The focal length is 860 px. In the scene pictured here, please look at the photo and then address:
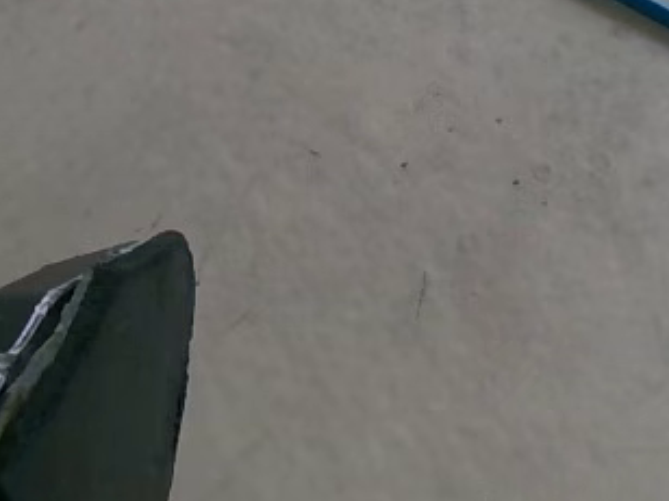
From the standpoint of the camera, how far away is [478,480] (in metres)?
0.156

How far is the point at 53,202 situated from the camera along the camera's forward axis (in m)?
0.175

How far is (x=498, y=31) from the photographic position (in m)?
0.198

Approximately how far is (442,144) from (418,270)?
30 millimetres

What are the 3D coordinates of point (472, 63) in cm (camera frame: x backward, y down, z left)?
(-19.4, -4.3, -3.2)

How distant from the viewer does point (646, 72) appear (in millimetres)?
193

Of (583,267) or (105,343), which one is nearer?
(105,343)

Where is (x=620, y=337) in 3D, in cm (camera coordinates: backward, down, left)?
(-16.8, 1.7, -5.6)

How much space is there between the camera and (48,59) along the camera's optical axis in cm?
19.0

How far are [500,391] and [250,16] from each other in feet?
0.332

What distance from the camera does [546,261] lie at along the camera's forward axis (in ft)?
0.573

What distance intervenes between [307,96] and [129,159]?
0.040 m

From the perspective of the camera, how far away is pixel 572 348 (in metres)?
0.167

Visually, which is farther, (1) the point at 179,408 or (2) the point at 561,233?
(2) the point at 561,233

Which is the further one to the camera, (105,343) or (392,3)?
(392,3)

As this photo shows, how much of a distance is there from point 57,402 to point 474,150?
132mm

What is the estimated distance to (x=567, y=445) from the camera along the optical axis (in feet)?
0.520

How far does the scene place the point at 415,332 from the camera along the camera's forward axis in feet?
0.550

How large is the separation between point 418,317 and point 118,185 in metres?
0.066

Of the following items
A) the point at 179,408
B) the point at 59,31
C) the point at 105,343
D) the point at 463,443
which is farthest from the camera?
the point at 59,31

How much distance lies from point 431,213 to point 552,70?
4.8cm

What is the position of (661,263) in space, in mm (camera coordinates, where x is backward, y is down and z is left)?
(-174, 3, -68)

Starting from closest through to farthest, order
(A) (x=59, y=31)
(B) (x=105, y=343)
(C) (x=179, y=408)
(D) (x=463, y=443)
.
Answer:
(B) (x=105, y=343) → (C) (x=179, y=408) → (D) (x=463, y=443) → (A) (x=59, y=31)
